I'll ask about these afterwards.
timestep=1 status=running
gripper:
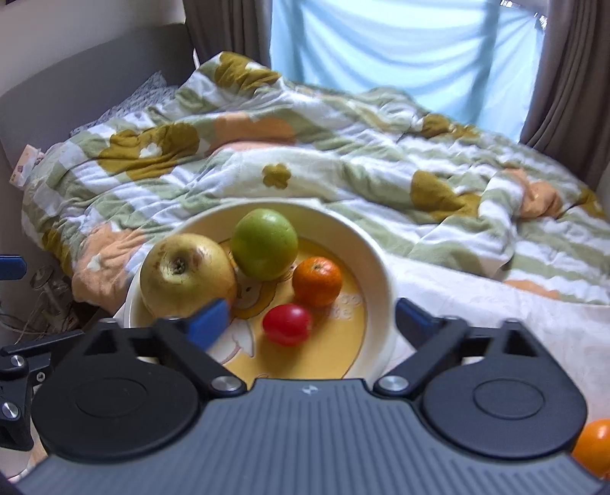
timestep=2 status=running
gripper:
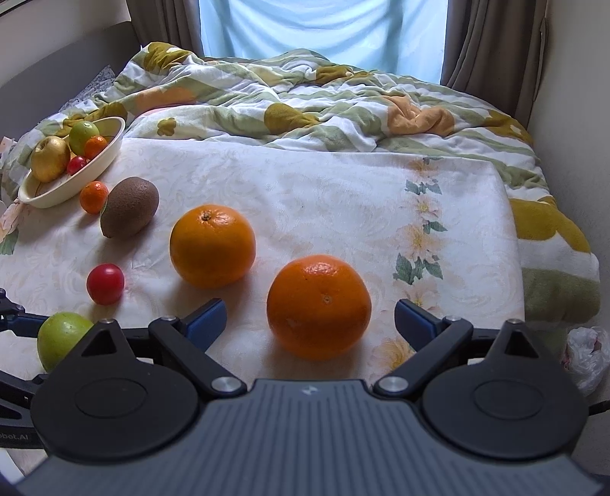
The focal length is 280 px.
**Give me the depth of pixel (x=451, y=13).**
approx. 78.9 cm

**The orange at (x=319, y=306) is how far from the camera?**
approx. 12.7 cm

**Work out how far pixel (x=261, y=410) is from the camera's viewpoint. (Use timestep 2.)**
approx. 4.9 cm

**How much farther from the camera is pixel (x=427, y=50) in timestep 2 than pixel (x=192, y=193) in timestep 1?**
44.4 cm

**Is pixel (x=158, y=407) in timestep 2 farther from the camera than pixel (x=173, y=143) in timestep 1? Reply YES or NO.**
NO

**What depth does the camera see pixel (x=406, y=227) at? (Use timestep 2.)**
approx. 21.6 cm

